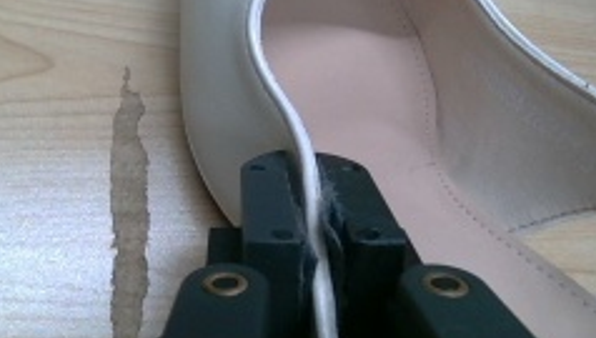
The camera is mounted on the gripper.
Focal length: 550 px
Who is nearer to the camera, point (419, 276) or point (224, 93)? Tell me briefly.
Measured from the camera, the closer of point (419, 276) and point (224, 93) is point (419, 276).
What's the straight distance from point (224, 93) over to point (133, 251)? (in cm) Tell me briefly.
Straight-line distance, point (224, 93) to point (133, 251): 4.4 cm.
I'd like the distance from the camera to point (369, 76). (in cm) Tell me briefly.
From the lens, point (369, 76) is about 16.6 cm away.
